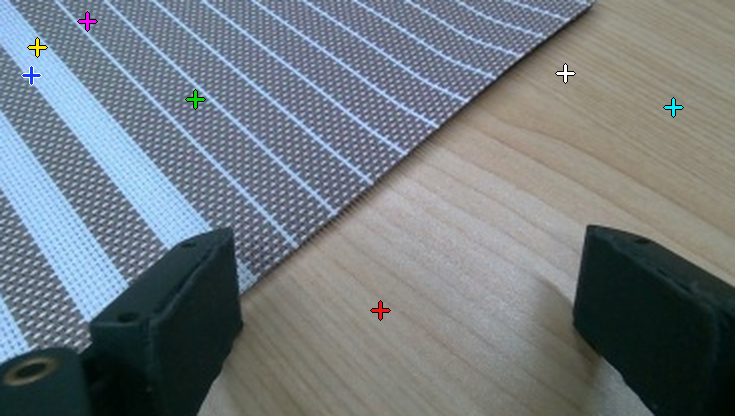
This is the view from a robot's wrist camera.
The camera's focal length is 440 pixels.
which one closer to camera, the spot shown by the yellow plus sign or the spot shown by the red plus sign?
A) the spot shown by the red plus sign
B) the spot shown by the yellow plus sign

A

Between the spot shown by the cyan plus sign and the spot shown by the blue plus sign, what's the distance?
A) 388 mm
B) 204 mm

B

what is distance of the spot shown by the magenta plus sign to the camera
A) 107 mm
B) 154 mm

B

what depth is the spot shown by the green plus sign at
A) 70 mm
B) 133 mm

B

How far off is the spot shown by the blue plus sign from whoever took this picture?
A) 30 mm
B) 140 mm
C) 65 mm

B

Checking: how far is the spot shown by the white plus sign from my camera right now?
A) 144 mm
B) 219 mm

A

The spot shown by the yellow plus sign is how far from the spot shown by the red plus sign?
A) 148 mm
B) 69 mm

A

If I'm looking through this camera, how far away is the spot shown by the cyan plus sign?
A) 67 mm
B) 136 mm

B

